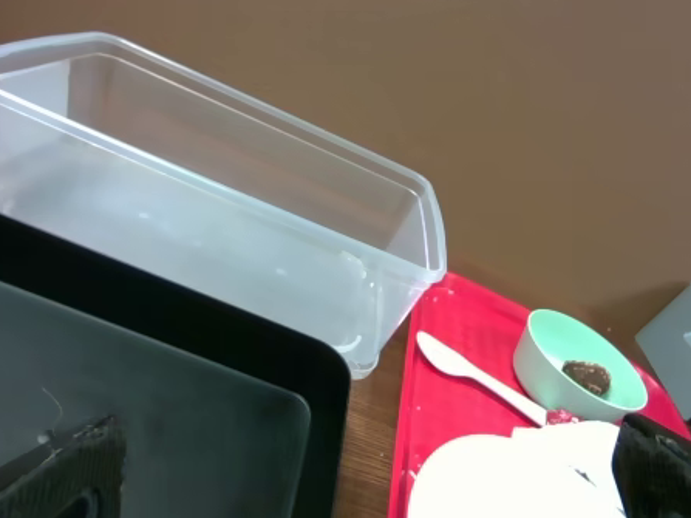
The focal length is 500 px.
The estimated distance from the black tray seen at (67, 371) to the spot at pixel (296, 178) is 0.260 m.
The black tray seen at (67, 371) lies at roughly 0.274 m from the camera.
The spot at pixel (288, 356) has a depth from the camera of 0.320 m.
In this image, the depth of the spot at pixel (336, 209) is roughly 0.483 m.
A string stretched from the spot at pixel (336, 209) to the spot at pixel (288, 356) would measure 0.198 m.
Looking at the spot at pixel (296, 178) and the spot at pixel (492, 121), what sits nearer the lens is the spot at pixel (296, 178).
The spot at pixel (521, 357) is at a depth of 0.434 m.
